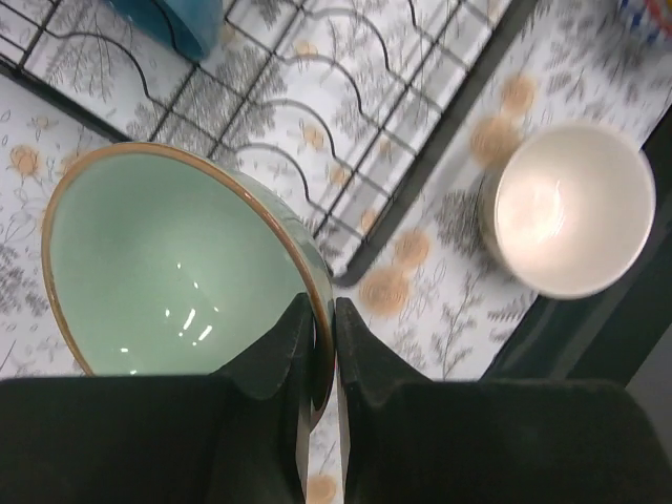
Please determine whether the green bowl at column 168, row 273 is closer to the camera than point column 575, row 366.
Yes.

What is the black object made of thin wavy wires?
It looks like a wire dish rack.

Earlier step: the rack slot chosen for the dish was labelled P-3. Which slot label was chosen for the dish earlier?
P-3

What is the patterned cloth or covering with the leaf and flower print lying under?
The wire rack

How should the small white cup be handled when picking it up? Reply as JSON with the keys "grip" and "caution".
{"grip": "pinch the rim gently with one finger inside and one outside", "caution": "avoid squeezing hard or knocking it over"}

